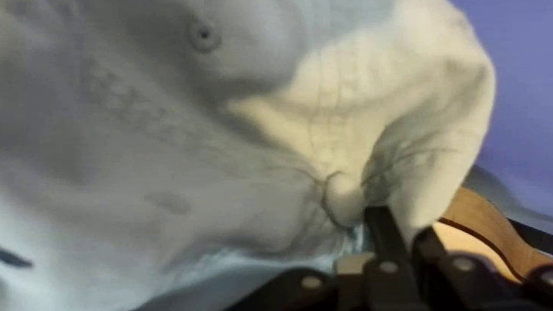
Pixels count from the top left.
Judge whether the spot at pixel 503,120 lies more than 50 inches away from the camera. Nope.
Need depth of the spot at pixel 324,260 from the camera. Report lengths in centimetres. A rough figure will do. 17 centimetres.
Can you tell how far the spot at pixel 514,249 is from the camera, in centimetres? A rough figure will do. 74 centimetres.
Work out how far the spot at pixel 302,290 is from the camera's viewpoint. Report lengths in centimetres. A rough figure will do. 11 centimetres.
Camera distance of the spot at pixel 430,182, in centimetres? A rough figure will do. 15 centimetres.
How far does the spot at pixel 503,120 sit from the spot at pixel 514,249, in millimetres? 196 millimetres.
